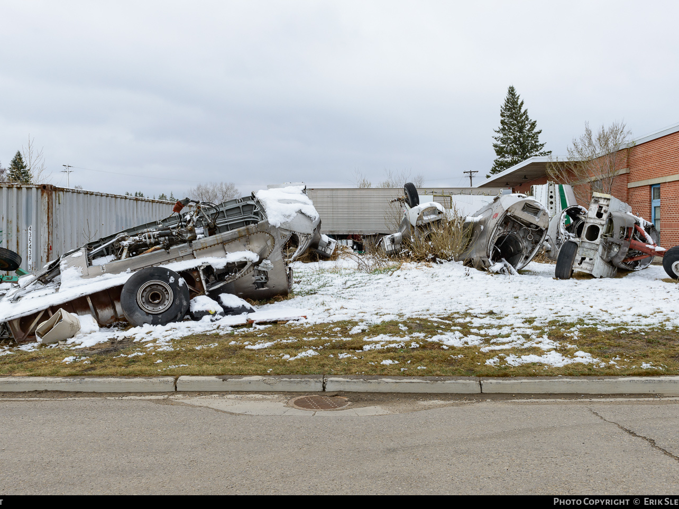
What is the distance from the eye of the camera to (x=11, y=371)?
5.66 metres

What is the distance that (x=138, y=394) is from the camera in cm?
521

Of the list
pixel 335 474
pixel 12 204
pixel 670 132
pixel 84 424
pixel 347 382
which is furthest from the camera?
pixel 670 132

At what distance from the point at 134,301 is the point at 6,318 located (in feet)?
5.52

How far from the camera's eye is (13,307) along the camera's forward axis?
7.38 metres

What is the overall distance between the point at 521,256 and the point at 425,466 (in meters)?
10.9

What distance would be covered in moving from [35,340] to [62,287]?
85 centimetres

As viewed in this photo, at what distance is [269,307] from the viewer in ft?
30.3

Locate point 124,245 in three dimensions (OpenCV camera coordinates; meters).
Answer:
(-3.53, -0.15, 8.41)

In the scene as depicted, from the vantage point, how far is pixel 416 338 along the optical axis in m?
6.79

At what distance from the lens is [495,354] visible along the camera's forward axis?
6.03 metres

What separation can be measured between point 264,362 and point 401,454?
2.62m

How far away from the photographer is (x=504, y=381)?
517 cm

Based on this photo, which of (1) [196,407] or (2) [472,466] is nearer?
(2) [472,466]

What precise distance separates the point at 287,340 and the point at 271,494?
3928mm

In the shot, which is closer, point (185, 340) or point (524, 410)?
point (524, 410)

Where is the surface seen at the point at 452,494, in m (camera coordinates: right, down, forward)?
(0.64, 1.35, 2.93)

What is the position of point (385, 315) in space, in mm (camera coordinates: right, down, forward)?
(729, 974, 8325)

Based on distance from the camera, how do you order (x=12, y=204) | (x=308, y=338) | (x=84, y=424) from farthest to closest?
(x=12, y=204) → (x=308, y=338) → (x=84, y=424)

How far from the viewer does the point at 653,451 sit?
3.61 metres

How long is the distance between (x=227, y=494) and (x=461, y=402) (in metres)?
2.65

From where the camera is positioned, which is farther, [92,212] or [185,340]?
[92,212]

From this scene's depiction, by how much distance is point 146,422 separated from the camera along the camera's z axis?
4.29m
